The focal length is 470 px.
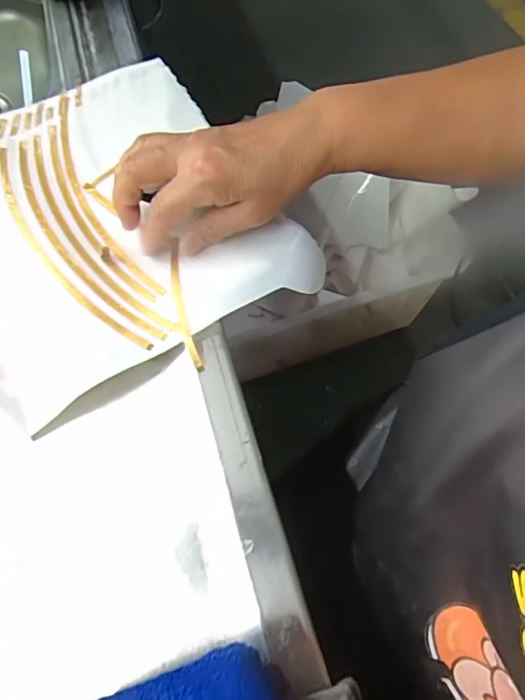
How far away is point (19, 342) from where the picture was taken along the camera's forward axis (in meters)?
0.322

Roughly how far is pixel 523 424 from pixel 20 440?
280 mm

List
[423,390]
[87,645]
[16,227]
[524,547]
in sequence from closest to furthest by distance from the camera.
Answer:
[524,547]
[423,390]
[87,645]
[16,227]

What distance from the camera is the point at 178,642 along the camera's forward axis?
27.0 cm

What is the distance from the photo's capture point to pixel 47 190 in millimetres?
371

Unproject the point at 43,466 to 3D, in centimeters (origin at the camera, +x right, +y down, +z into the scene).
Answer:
(-13.4, 7.1, 29.9)

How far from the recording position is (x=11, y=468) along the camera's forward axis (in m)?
0.298

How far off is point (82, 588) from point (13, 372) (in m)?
0.140

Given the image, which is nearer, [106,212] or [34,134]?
[106,212]

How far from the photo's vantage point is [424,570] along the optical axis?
0.245 m

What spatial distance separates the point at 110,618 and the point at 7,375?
16.2cm

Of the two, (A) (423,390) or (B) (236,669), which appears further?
(A) (423,390)

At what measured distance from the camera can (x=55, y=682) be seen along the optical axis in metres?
0.254

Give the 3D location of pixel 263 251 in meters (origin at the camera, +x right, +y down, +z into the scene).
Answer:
(0.001, -0.070, 0.331)

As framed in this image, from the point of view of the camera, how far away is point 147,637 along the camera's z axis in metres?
0.271

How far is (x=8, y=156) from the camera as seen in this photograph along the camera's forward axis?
1.277ft

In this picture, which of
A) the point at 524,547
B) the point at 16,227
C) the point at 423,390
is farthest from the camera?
the point at 16,227

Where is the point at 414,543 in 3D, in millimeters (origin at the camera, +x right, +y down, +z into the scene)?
(79, 99, 243)

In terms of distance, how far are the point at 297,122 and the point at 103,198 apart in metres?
0.167

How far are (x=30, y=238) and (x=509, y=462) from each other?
1.107 feet

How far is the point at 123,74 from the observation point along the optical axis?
427 millimetres

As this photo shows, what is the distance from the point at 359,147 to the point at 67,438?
0.259 meters

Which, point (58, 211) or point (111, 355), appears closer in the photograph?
point (111, 355)
